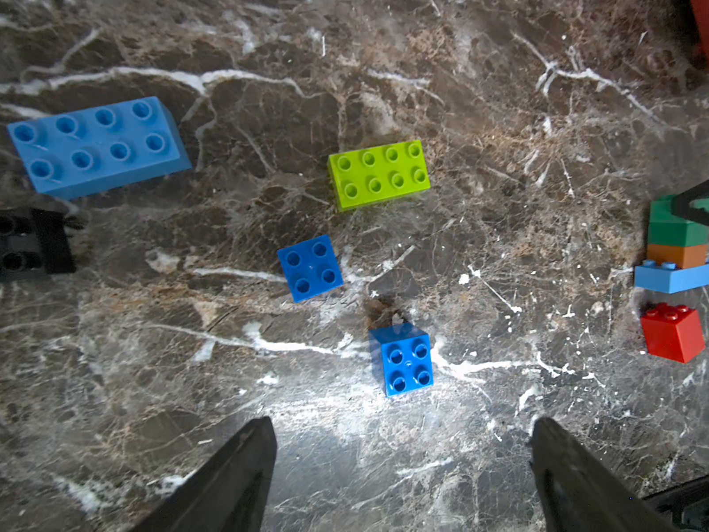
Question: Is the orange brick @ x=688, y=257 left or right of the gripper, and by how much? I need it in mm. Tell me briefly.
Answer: Best guess: 270mm to the right.

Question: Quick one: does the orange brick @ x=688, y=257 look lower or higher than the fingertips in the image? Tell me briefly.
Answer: In the image, the orange brick @ x=688, y=257 appears higher than the fingertips.

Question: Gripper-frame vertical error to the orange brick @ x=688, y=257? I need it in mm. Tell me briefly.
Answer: Shift 30mm down.

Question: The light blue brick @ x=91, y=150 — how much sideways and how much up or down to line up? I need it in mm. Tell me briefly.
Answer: 154mm to the left and 69mm up, then it's aligned.

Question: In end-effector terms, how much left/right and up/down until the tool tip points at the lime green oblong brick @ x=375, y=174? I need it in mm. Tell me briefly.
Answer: Move 16mm to the left and 50mm up.

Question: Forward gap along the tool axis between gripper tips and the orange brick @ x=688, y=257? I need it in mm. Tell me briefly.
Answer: Approx. 188mm.

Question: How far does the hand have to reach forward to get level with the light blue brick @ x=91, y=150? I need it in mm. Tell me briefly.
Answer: 95mm along the approach axis.

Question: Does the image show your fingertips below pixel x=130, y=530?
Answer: No.

